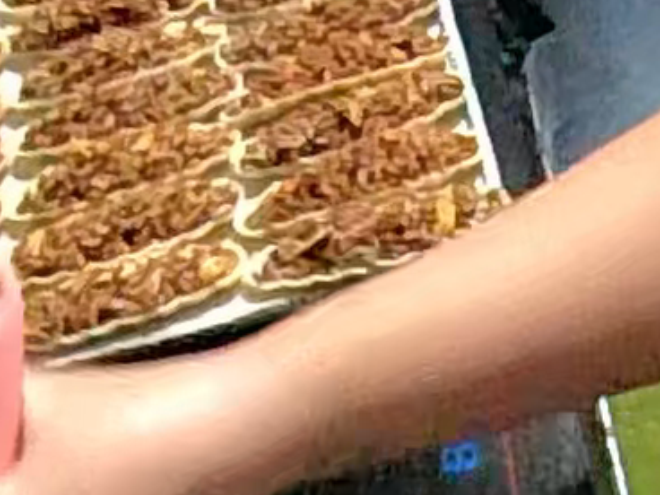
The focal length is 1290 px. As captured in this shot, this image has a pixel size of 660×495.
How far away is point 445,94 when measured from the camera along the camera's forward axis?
547mm

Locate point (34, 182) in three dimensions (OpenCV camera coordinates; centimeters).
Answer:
(-13.2, -3.0, 57.8)

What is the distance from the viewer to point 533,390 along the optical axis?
391 millimetres

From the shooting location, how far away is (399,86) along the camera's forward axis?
0.55 m

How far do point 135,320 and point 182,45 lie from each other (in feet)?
0.50

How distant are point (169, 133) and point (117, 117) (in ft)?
0.10

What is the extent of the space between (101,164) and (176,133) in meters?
0.04

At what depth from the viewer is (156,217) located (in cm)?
54.3

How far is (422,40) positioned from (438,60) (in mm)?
14

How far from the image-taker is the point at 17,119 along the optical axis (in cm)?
60.9

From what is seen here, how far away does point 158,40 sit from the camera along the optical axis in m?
0.61

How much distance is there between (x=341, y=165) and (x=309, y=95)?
4.7cm

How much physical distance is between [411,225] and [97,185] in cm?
14.6

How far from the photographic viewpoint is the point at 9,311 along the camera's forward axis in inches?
13.92

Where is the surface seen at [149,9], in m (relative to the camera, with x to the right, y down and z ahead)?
(-0.087, -0.115, 0.618)

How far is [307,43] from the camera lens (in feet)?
1.91

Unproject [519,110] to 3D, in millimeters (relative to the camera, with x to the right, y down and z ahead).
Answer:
(98, -71, 664)

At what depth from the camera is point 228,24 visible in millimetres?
608
